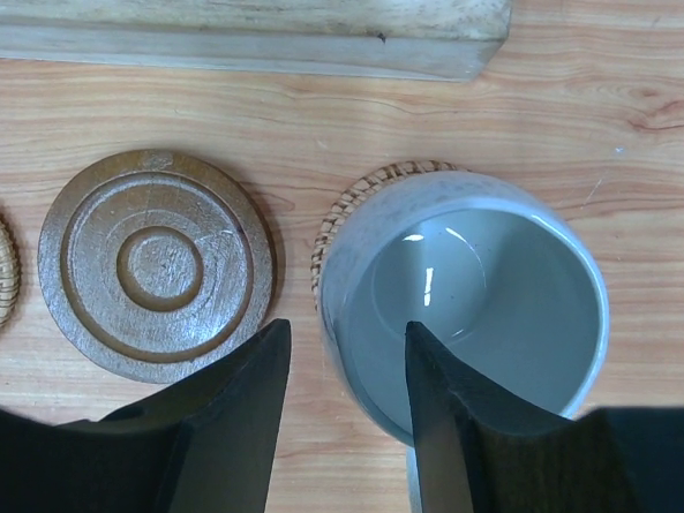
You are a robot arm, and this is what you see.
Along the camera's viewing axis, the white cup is 8.1 inches out.
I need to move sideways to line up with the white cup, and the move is 1.9 inches right.
